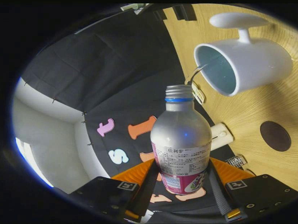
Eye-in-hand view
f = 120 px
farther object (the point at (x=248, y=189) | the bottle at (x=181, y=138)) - the bottle at (x=181, y=138)
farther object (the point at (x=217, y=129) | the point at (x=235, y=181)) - the point at (x=217, y=129)
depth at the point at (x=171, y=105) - 4.0 inches
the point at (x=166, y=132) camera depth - 3.8 inches
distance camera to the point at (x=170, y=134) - 3.7 inches
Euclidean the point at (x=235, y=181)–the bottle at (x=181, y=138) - 2.4 inches
